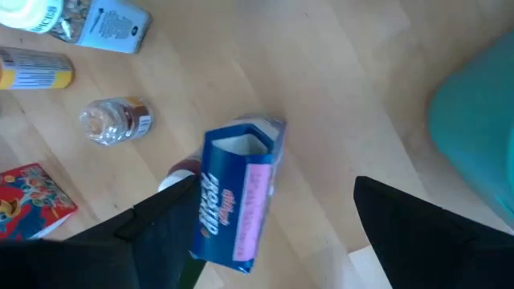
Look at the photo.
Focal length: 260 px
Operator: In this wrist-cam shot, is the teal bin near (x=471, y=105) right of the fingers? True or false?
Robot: true
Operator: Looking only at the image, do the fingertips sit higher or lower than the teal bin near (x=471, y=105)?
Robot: In the image, the fingertips appear lower than the teal bin near (x=471, y=105).
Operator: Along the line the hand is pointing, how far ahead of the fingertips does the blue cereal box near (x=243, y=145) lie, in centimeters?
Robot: 2.7 cm more.
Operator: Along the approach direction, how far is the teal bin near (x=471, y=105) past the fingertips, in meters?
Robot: Close to 0.060 m.
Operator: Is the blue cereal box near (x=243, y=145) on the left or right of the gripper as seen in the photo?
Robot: That's left.
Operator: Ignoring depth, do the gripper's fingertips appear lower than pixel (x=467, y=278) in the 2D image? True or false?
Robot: False.
